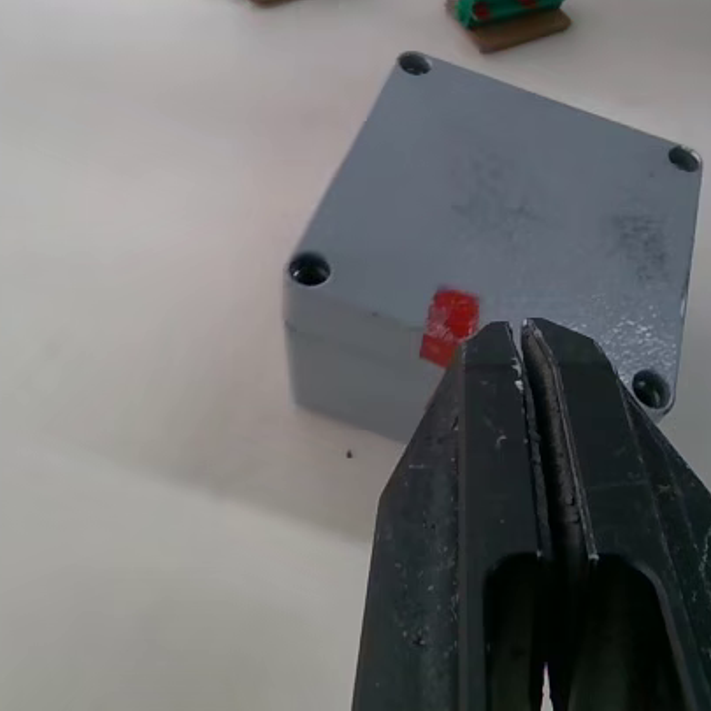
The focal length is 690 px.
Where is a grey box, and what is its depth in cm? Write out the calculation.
Pixel: (508, 197)
Endpoints: (315, 213), (679, 340)
Size in pixels = √((679 − 315)² + (340 − 213)²) = 386 px
Real size ≈ 7.8 cm
Distance from the camera = focal length × real size ÷ size in pixels = 690 × 7.8 ÷ 386 = 13.9 cm
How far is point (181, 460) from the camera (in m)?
0.16
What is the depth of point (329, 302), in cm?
13.1
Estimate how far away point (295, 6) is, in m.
0.26
